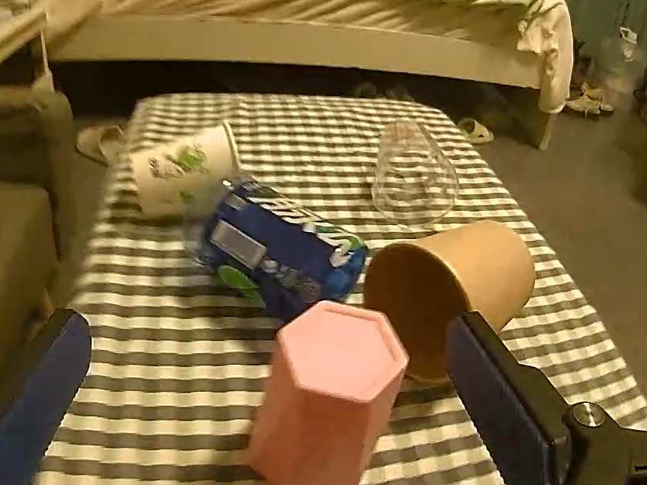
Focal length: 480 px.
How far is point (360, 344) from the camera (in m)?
0.184
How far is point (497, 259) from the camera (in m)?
0.258
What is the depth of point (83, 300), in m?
0.303
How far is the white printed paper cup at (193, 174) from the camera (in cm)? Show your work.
Real size ≈ 8.0 cm
Endpoints: (138, 193), (238, 159)
Apparent size = √((238 − 138)² + (193 − 159)²) = 106 px
Distance = focal length × real size ÷ apparent size = 480 × 8.0 ÷ 106 = 36.2 cm
